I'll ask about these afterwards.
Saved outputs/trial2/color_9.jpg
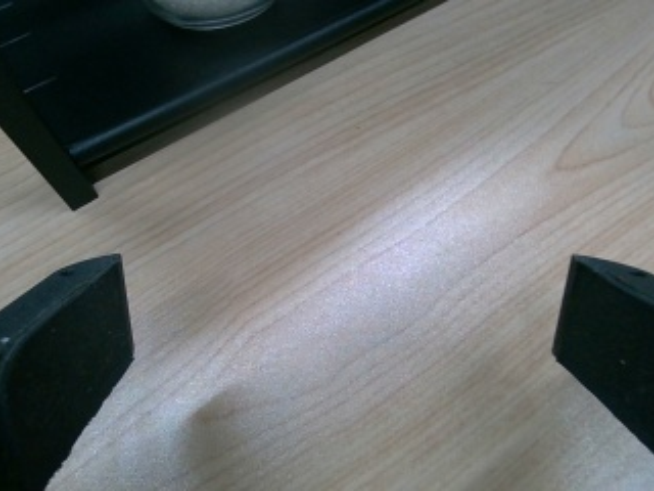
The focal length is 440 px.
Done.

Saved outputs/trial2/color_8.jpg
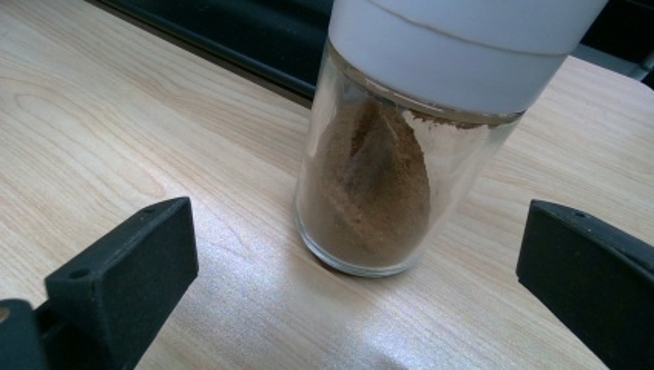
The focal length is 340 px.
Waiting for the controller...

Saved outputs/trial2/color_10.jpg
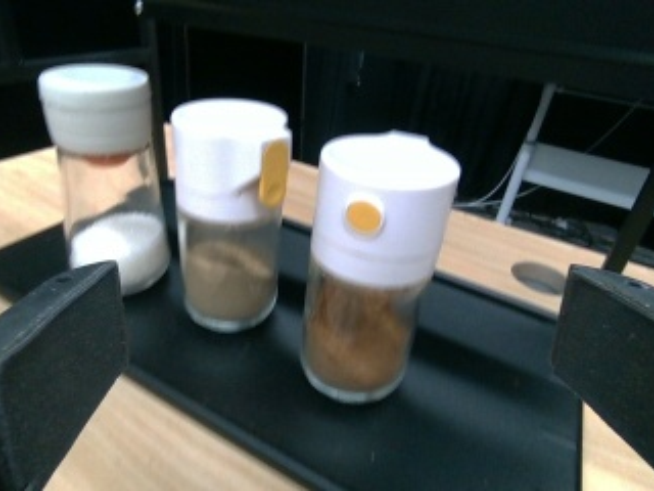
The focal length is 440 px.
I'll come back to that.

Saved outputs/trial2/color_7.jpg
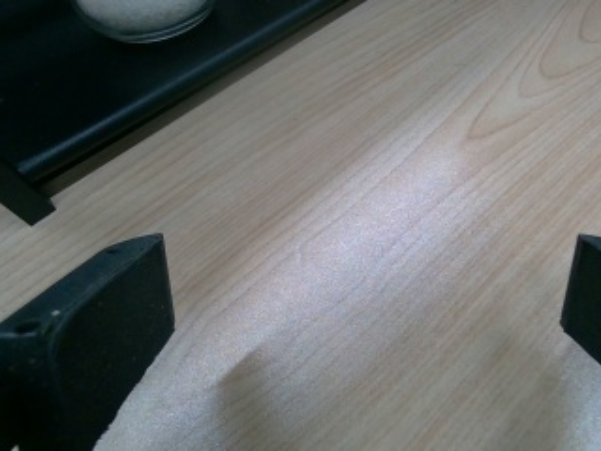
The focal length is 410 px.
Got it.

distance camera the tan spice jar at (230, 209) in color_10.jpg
22.1 centimetres
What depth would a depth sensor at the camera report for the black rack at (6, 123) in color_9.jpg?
11.6 centimetres
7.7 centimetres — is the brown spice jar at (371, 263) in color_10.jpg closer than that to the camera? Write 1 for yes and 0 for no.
0
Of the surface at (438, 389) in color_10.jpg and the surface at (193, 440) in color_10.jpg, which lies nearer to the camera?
the surface at (193, 440) in color_10.jpg
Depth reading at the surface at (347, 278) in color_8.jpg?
13.4 centimetres
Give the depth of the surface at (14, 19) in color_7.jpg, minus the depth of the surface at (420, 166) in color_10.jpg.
3.0 centimetres
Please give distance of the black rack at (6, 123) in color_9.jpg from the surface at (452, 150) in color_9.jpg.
13.5 centimetres
